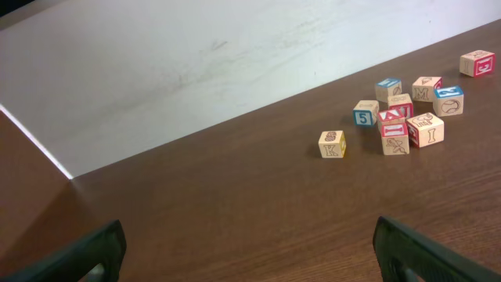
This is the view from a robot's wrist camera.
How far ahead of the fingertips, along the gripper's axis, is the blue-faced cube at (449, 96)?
about 268 mm
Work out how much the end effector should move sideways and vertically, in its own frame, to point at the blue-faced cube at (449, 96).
right by 274 mm / down by 25 mm
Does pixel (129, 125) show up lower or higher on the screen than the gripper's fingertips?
higher
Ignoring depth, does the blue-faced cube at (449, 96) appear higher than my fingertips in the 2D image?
yes
